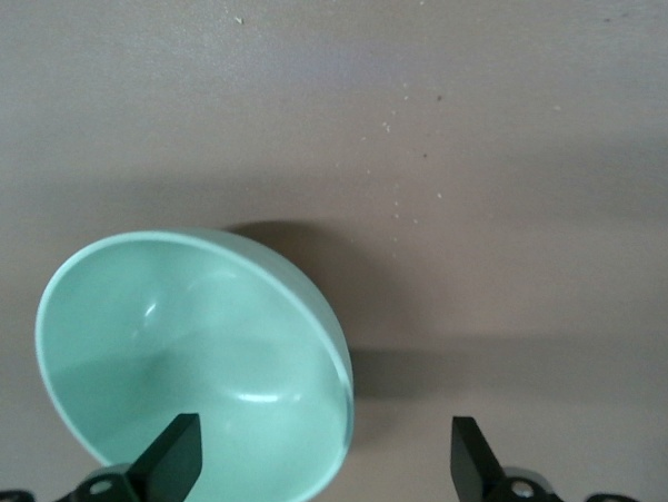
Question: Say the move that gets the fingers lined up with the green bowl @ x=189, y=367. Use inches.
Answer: left by 3.0 inches; up by 0.0 inches

